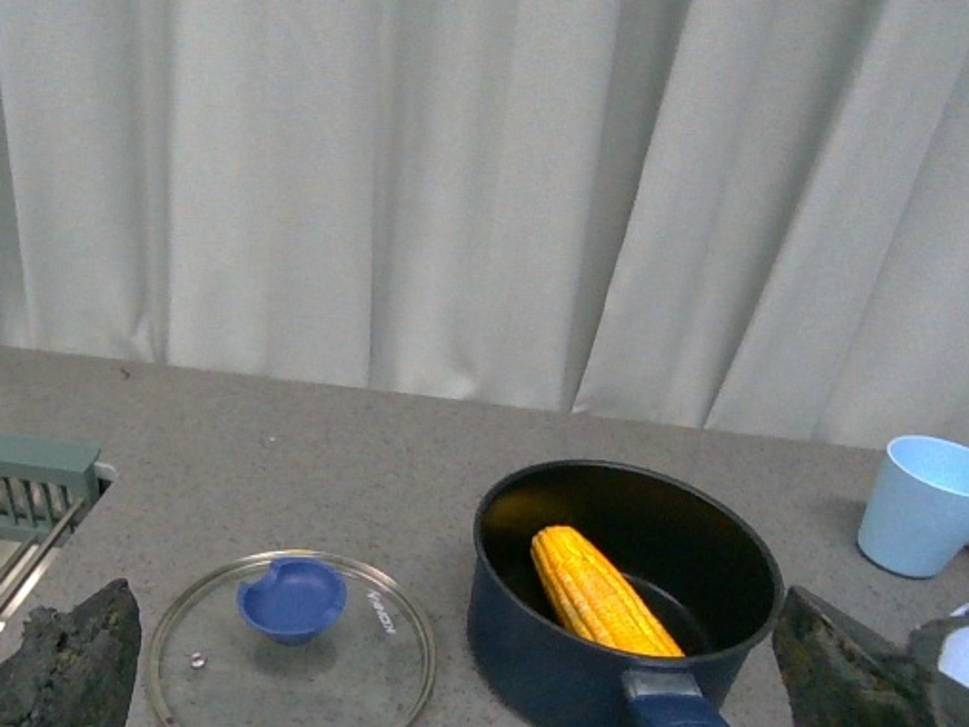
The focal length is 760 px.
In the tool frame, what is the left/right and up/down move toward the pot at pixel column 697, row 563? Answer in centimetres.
right 19cm; down 22cm
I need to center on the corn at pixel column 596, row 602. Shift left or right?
right
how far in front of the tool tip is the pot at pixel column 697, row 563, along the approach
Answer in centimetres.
30cm
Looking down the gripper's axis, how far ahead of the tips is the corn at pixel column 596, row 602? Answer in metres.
0.25m
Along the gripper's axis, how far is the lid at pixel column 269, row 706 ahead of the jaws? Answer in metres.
0.22m
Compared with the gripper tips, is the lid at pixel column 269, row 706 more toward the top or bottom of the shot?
bottom
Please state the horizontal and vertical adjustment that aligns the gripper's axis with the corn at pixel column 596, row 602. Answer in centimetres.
right 11cm; down 21cm
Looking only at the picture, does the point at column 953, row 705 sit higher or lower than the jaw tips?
lower
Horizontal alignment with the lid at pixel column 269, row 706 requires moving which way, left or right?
left
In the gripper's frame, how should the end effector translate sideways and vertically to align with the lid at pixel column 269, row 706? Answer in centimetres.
left 7cm; down 26cm
